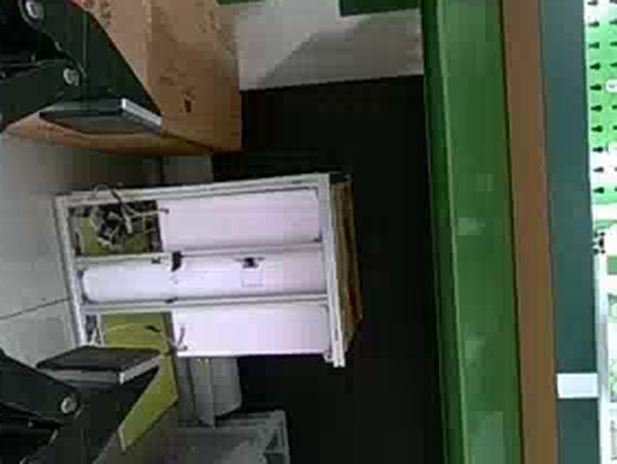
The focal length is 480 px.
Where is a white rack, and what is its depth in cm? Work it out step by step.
Position in the image: (205, 273)
Edges: (202, 185), (215, 354)
Size in pixels = sqrt((215 - 202)^2 + (354 - 185)^2) = 169 px
Real size: about 33.0 cm
Distance from the camera = focal length * real size / size in pixels = 480 * 33.0 / 169 = 93.7 cm
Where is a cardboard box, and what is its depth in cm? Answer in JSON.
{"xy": [194, 60], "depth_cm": 90.6}
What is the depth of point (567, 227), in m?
0.338
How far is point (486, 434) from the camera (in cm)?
48.9
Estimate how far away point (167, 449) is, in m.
1.182
